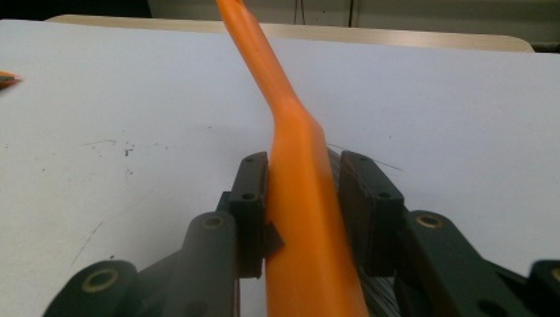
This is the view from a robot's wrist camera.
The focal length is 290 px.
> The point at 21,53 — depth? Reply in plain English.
Measured from the camera, the point at 21,53 is 37.4 centimeters away.
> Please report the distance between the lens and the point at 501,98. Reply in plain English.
Looking through the camera, the point at 501,98 is about 22.7 centimeters away.
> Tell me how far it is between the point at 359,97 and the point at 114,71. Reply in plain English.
Going straight from the point at 359,97 to the point at 114,71 covers 26.4 centimeters.
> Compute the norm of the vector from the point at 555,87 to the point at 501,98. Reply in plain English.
From the point at 555,87 to the point at 501,98 it is 5.0 centimeters.
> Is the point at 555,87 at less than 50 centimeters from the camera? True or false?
True
